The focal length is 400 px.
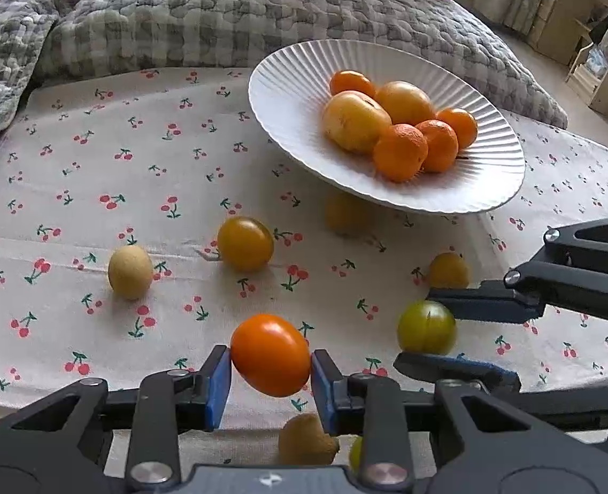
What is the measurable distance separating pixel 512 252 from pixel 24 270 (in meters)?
0.326

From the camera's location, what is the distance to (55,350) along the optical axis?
0.170 m

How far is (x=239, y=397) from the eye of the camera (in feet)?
0.579

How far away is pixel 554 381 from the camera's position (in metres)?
0.205

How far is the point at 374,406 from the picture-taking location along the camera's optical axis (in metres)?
0.087

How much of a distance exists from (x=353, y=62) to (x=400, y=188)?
0.494 ft

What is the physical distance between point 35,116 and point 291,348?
11.94 inches

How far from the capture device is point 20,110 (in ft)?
0.909

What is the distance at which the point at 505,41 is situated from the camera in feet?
5.797

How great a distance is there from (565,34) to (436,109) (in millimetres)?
2294

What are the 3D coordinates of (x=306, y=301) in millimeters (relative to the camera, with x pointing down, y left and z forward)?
(29, -1, 214)

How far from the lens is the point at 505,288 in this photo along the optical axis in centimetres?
15.5

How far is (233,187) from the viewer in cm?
25.5

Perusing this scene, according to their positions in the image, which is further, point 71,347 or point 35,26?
point 35,26

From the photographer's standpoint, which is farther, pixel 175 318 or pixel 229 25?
pixel 229 25

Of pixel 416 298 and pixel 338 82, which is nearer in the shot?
pixel 416 298

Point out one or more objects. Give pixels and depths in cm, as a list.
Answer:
- orange tomato (271, 354): 14.4 cm

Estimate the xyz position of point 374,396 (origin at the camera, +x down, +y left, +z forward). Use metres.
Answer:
(0.037, -0.018, 0.093)
